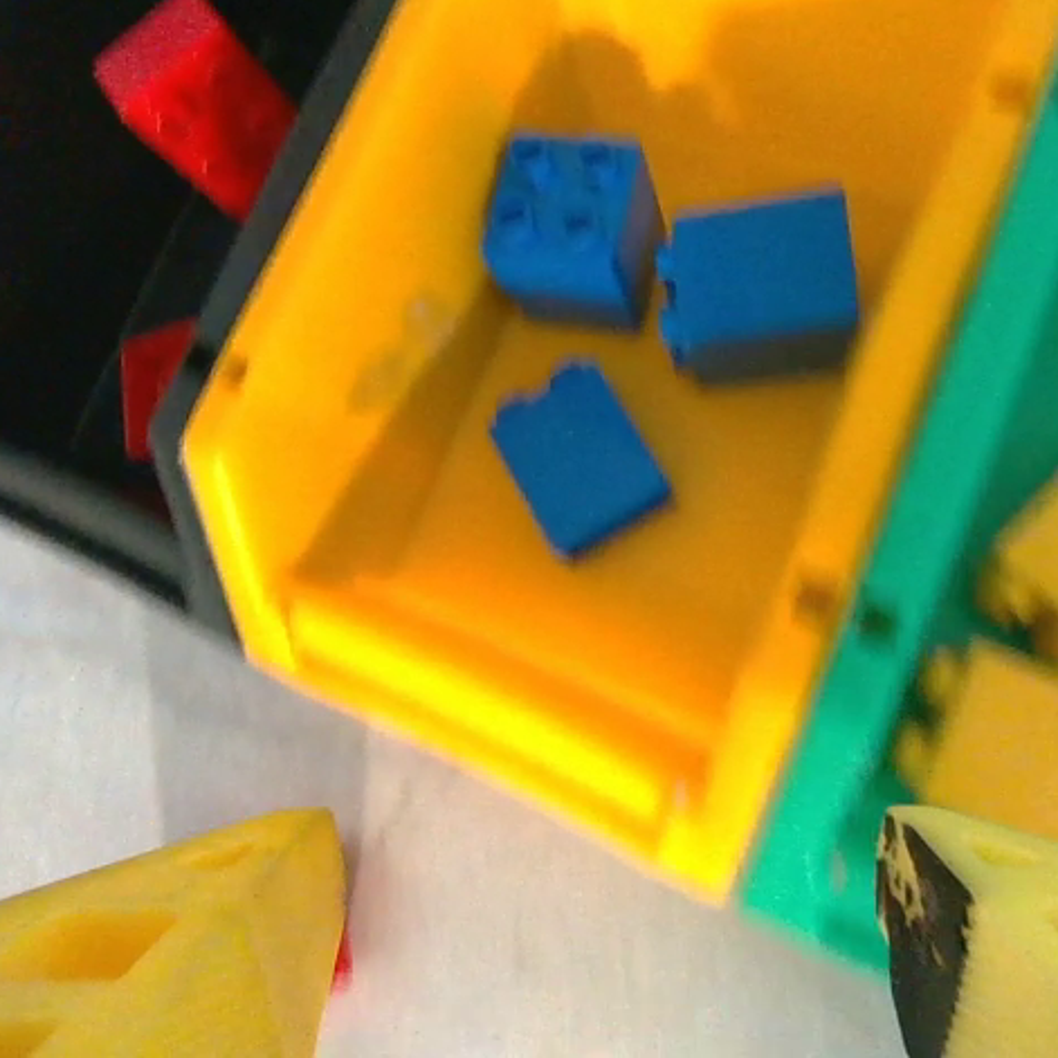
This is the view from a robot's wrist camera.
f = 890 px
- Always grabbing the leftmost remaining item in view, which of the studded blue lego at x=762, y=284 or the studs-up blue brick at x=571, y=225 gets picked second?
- the studded blue lego
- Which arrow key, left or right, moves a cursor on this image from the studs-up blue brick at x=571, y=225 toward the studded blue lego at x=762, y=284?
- right
